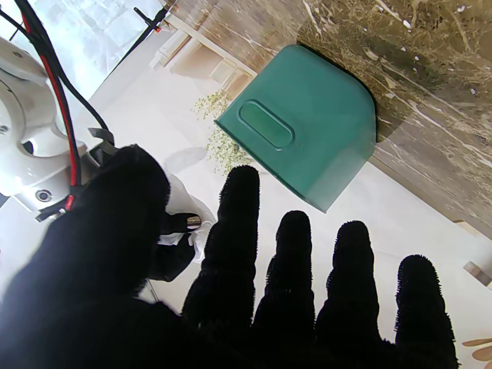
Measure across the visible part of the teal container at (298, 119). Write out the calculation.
True span ≈ 14.2 cm
Opposite edges: (267, 169), (349, 74)
Span in pixels = √((349 - 267)² + (169 - 74)²) = 125 px
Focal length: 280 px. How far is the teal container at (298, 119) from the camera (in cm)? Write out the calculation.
Distance from the camera = focal length × true span / span in pixels = 280 × 14.2 / 125 = 31.8 cm
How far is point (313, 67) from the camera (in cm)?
32.9
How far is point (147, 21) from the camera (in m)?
1.110
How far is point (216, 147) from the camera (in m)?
0.822
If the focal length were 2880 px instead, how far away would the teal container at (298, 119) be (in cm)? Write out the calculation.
Distance from the camera = focal length × true span / span in pixels = 2880 × 14.2 / 125 = 327.2 cm
